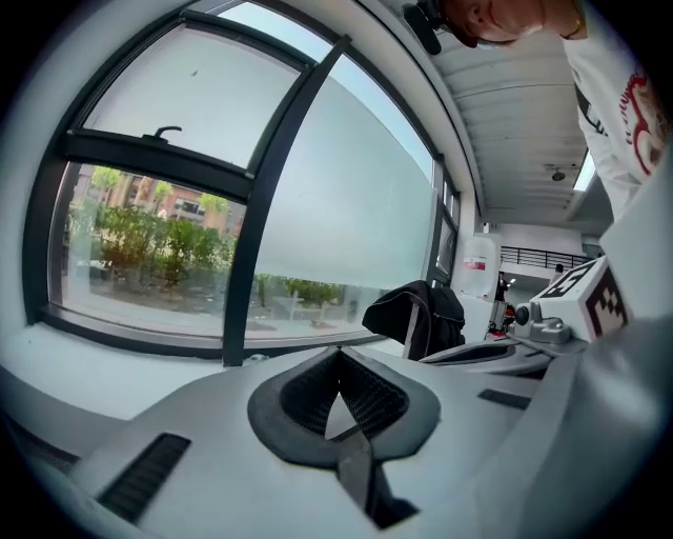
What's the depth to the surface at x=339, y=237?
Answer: 851 millimetres or so.
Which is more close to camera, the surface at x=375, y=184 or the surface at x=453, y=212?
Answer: That would be the surface at x=375, y=184.
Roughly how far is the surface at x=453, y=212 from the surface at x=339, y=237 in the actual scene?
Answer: They're about 2426 millimetres apart.
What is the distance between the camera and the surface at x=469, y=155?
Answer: Its depth is about 1471 millimetres.
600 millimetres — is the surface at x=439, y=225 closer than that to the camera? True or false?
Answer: False.
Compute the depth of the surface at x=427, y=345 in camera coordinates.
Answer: Its depth is about 462 millimetres.
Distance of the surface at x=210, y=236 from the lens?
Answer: Depth: 497 millimetres.
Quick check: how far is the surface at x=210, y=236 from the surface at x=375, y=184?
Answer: My estimate is 974 millimetres.
